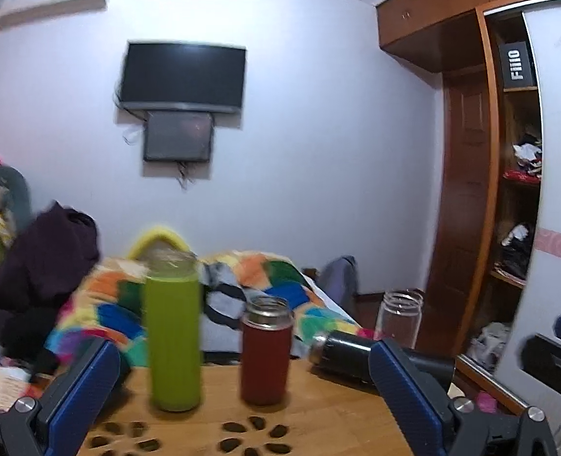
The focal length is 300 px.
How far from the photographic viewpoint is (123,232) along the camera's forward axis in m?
1.636

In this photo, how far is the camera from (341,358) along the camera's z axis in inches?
14.81

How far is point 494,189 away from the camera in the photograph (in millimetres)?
1221

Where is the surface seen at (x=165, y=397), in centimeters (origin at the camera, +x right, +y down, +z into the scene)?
(-12.3, 18.5, 27.6)

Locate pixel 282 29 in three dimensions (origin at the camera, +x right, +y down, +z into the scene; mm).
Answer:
(57, -1363, 1735)

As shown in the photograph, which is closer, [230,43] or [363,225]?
[230,43]

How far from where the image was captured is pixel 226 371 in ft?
1.263

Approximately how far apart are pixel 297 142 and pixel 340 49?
833 mm

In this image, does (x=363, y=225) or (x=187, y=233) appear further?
(x=363, y=225)

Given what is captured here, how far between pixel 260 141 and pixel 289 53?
66.9 cm

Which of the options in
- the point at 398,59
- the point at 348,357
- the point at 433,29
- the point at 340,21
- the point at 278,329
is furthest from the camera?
the point at 398,59

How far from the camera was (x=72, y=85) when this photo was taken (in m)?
1.357

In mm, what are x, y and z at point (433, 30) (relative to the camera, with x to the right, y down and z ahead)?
(1062, -1337, 1500)

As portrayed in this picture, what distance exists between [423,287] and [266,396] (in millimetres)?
2585

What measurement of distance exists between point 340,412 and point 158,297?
251 mm

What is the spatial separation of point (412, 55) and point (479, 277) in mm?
1777

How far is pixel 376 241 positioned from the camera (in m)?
2.266

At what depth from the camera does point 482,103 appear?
1834 millimetres

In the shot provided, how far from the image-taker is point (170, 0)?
145.2cm

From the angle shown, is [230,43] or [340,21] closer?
[230,43]

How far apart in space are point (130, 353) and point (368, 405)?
1.483 feet

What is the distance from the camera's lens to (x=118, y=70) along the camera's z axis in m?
1.446

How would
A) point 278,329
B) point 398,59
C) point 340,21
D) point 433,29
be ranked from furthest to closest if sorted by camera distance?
point 398,59
point 340,21
point 433,29
point 278,329
